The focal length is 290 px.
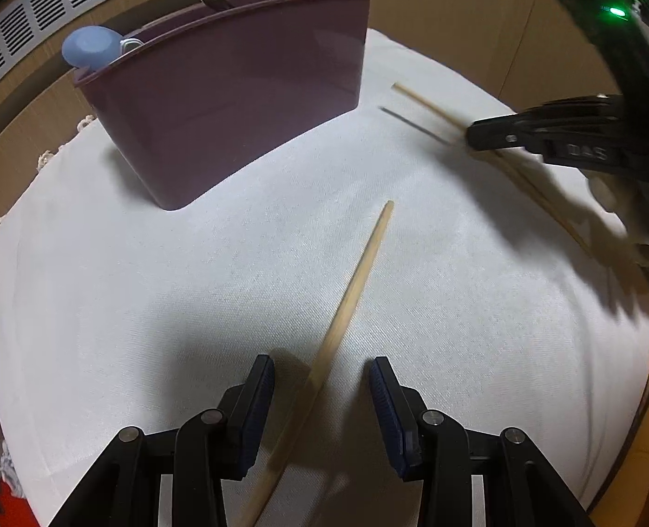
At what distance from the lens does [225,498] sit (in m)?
0.089

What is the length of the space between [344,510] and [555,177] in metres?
0.289

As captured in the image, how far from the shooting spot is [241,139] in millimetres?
164

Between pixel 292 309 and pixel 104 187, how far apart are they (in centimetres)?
18.6

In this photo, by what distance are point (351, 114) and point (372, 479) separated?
236 mm

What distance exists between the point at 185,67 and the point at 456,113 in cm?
22.2

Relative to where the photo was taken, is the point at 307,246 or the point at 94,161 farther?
the point at 94,161

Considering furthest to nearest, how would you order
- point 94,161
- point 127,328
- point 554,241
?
1. point 94,161
2. point 554,241
3. point 127,328

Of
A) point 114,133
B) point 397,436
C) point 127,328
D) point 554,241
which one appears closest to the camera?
point 397,436

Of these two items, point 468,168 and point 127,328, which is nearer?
point 127,328

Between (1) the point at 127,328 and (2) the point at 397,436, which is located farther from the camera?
(1) the point at 127,328

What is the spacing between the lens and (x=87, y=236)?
152 mm

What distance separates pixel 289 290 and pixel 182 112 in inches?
4.30

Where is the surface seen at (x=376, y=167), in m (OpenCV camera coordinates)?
(0.034, -0.062, 0.176)

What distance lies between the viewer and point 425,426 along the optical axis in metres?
0.065

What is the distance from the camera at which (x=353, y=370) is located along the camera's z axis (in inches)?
4.68

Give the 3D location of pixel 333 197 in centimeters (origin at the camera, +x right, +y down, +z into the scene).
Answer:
(0.5, -3.8, 16.3)

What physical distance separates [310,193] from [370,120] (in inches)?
3.56

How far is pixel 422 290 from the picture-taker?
0.137 m

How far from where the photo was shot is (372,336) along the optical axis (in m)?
0.126

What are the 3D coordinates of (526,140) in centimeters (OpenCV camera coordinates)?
(10.3, -6.6, 11.1)

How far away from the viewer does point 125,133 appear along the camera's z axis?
4.13 inches

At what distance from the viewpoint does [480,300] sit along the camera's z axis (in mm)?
134
